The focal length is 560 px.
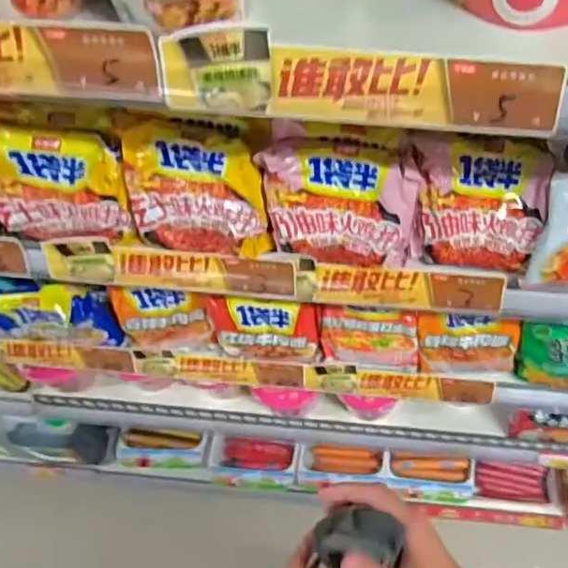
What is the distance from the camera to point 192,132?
0.617 m

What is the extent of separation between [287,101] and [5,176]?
35.1cm

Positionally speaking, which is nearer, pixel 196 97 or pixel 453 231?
pixel 196 97

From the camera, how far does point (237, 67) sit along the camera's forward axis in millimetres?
437

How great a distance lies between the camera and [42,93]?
48.7 centimetres

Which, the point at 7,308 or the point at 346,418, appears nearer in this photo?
the point at 7,308

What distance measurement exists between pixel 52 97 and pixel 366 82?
0.251 meters

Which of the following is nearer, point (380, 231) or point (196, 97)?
point (196, 97)

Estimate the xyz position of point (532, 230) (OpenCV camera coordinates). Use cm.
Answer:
(26.4, -5.7, 56.1)

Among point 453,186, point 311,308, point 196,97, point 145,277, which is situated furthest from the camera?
point 311,308

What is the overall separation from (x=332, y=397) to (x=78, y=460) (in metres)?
0.716

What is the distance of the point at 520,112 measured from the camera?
15.75 inches

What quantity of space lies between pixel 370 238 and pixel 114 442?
1148mm

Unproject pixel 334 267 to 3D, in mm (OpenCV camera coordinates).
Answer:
(61, -19, 641)

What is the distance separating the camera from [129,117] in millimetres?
630

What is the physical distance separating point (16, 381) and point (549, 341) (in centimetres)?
103.3

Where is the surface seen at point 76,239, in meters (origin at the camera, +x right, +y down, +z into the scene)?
(-0.230, -0.050, 0.698)

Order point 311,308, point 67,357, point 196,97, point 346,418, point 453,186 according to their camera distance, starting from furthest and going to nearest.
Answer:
1. point 346,418
2. point 67,357
3. point 311,308
4. point 453,186
5. point 196,97

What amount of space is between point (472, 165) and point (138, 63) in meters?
0.323

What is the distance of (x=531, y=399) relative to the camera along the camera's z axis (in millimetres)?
944

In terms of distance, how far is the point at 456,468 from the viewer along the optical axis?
51.39 inches

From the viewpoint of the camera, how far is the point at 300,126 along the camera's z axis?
586 mm

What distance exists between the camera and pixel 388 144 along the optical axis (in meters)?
0.583
